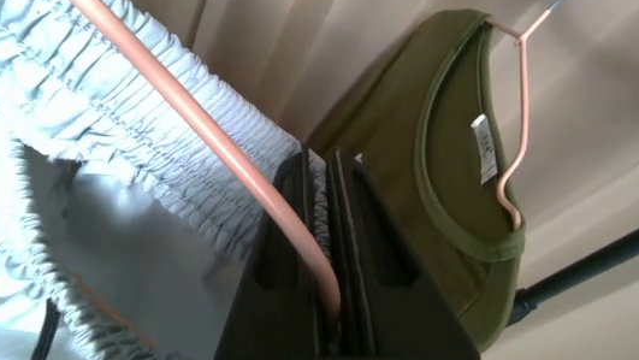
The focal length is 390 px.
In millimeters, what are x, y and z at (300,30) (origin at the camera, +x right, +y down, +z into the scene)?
(-29, -229, 607)

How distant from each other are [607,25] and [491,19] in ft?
0.603

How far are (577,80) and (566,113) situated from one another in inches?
1.78

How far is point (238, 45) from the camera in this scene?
0.656 m

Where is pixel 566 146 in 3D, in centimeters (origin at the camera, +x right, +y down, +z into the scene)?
(33.5, -4.6, 55.8)

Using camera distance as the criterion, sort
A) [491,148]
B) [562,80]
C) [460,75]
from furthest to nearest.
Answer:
[562,80], [460,75], [491,148]

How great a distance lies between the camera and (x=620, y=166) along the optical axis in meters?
0.533

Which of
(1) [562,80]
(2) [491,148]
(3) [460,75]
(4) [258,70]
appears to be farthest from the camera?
(4) [258,70]

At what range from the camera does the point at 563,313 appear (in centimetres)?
69.0

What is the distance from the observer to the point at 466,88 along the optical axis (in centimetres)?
38.8

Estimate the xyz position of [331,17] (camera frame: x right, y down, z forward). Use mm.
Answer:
(18, -235, 574)

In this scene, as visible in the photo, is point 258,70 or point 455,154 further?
point 258,70

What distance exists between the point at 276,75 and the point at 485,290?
19.97 inches

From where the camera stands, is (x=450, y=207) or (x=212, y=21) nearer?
(x=450, y=207)

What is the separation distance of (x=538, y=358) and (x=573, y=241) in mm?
298

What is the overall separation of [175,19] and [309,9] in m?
0.249

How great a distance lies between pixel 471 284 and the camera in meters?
0.279

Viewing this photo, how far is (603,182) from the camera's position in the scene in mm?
551

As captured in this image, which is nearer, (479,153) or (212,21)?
(479,153)

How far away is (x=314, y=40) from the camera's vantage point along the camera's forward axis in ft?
1.986

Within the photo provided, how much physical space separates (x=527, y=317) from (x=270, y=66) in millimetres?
632

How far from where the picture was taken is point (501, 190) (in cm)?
28.8

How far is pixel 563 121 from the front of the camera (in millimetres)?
547
